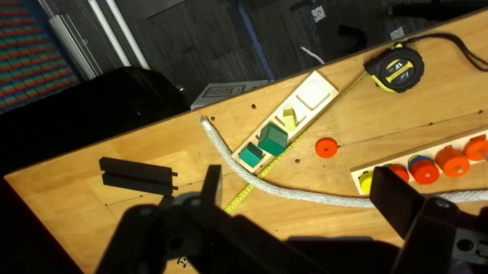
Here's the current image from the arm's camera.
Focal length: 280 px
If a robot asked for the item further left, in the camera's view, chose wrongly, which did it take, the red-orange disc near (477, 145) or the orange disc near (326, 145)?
The red-orange disc.
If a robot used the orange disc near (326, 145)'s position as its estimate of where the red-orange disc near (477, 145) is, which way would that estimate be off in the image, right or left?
Left.
